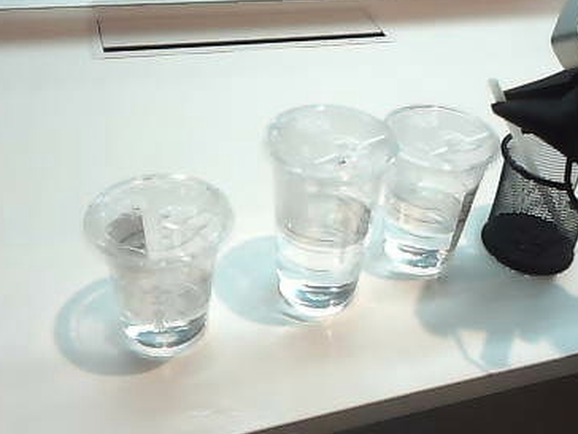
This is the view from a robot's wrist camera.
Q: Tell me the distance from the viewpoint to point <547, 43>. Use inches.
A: Approx. 39.7 inches
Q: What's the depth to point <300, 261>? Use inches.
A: Approx. 21.1 inches
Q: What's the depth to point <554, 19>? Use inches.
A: Approx. 42.4 inches
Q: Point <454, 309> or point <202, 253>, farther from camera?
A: Point <454, 309>
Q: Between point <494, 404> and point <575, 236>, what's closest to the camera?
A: Point <575, 236>
